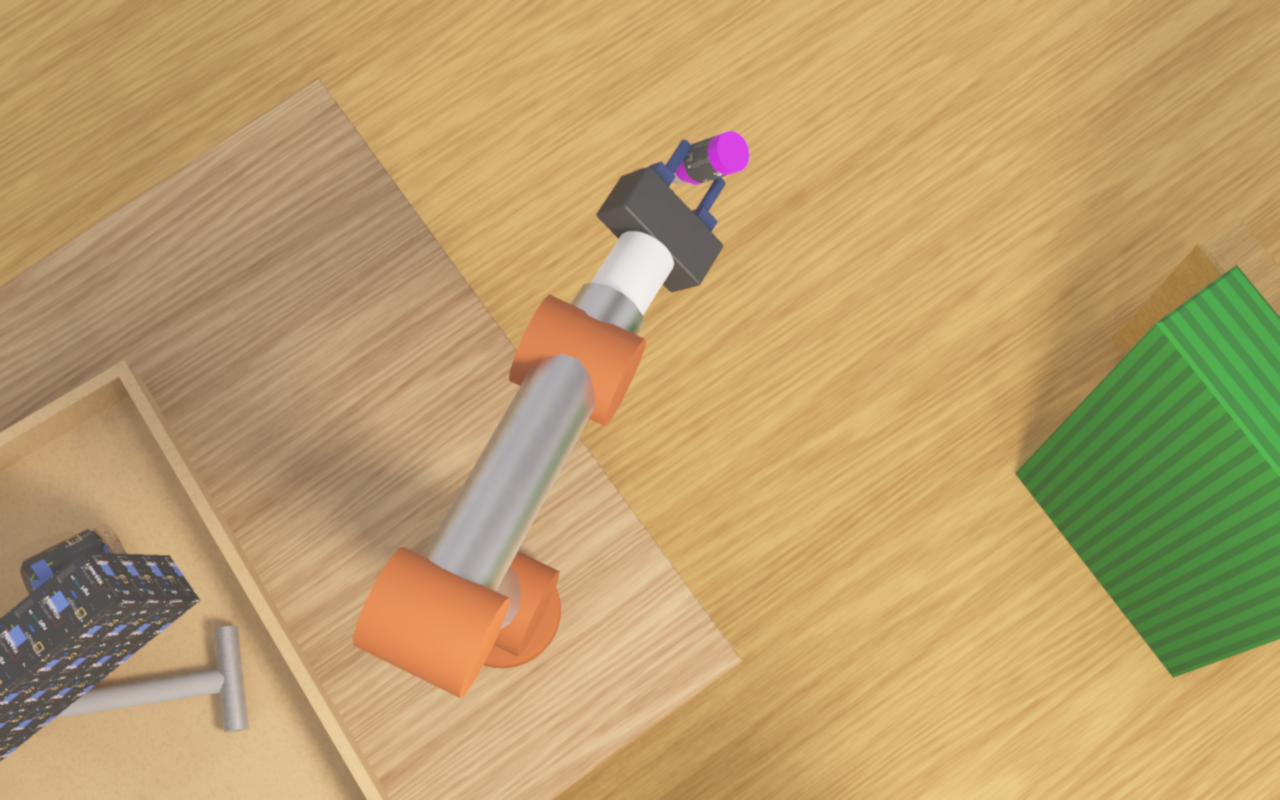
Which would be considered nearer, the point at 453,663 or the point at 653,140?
the point at 453,663

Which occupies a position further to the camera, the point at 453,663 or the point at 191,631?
the point at 191,631

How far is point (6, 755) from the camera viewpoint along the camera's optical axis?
6.873ft

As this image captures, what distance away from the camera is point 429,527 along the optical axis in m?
2.204

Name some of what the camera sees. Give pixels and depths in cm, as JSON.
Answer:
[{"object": "hammer", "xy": [182, 687], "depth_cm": 213.6}]

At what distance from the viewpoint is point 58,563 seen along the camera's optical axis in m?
2.083

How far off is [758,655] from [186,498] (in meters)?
0.907

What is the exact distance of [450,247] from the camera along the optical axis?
2.914 m

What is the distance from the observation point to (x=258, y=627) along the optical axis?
2.176 m

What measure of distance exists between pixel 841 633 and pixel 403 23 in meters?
1.105

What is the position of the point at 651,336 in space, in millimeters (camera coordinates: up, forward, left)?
(91, 2883, -16)

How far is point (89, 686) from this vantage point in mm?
2076

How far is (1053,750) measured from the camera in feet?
9.019

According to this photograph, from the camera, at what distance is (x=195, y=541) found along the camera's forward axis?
7.210ft

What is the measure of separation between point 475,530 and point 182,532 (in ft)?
1.835

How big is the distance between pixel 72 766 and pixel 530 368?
68.5 cm

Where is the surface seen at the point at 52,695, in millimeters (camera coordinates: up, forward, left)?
(-296, 2015, 588)

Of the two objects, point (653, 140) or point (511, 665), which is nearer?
point (511, 665)
